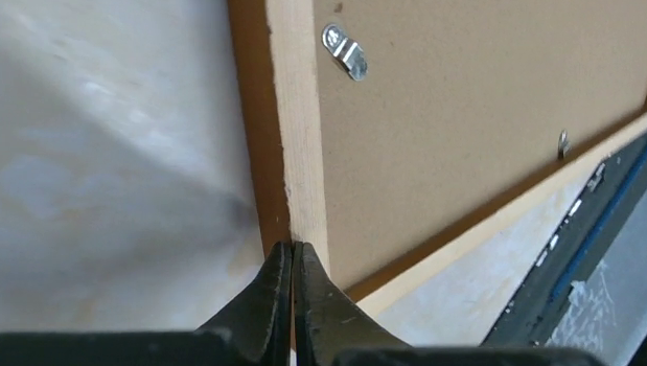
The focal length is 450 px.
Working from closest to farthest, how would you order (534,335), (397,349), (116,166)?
(397,349)
(116,166)
(534,335)

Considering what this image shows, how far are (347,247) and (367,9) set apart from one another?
0.090 m

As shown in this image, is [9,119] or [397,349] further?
[9,119]

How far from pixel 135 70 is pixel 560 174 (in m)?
0.264

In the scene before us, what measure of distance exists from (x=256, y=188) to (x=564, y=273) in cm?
34.2

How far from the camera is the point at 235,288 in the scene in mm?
164

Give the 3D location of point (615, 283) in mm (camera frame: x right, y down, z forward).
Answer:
(317, 110, 507)

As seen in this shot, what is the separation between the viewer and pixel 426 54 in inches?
7.07

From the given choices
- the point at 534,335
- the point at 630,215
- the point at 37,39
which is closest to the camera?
the point at 37,39

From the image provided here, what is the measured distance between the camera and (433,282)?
25.8 centimetres

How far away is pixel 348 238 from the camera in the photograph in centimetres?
18.4

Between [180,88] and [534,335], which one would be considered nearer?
[180,88]

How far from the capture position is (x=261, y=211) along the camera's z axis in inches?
6.16

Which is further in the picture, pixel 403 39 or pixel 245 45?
pixel 403 39

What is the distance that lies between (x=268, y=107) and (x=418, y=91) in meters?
0.075

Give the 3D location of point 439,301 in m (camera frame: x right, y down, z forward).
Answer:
(0.069, 0.071, 0.271)

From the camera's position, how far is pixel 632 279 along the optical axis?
0.557 metres

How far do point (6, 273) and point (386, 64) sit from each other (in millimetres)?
136

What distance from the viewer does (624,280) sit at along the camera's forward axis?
529mm

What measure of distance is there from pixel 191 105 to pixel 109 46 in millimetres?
27

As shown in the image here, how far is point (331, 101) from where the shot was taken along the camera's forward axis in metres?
0.155

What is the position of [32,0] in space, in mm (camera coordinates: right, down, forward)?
(-64, -40, 96)

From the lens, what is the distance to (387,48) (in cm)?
16.4
